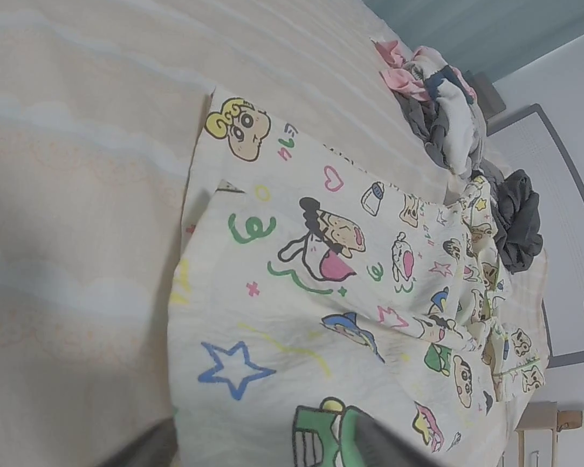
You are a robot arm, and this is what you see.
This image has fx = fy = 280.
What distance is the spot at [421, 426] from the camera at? 4.1 in
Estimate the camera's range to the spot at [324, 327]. 5.1 in
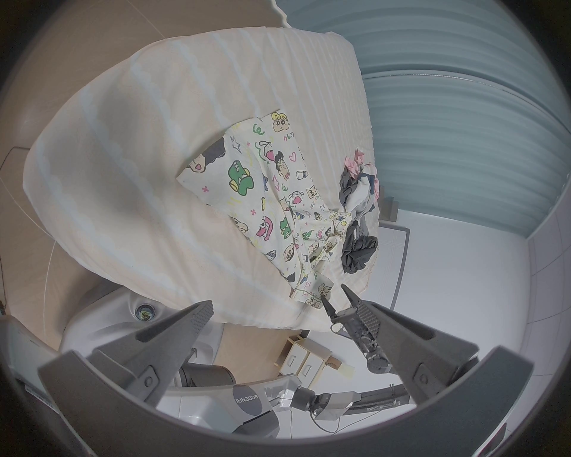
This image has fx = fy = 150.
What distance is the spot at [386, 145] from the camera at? 49.4 in
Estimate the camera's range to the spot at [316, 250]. 19.1 in
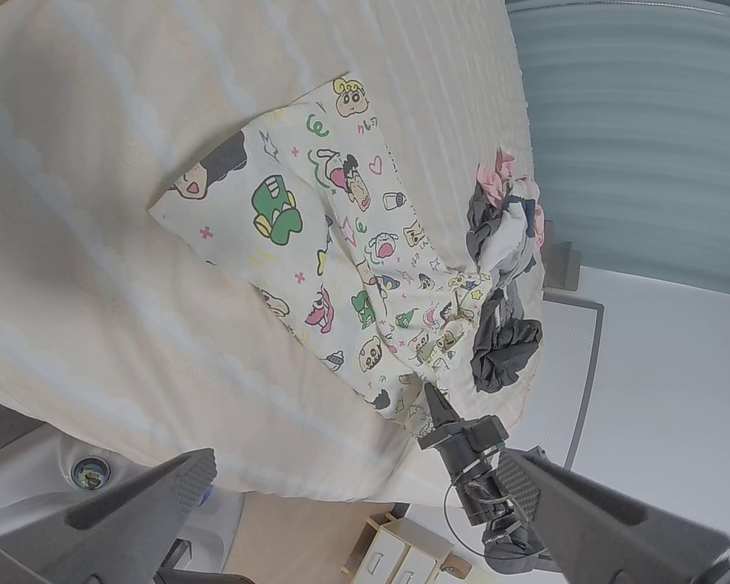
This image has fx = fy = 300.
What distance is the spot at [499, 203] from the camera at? 25.4 in
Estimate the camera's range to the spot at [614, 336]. 61.3 in
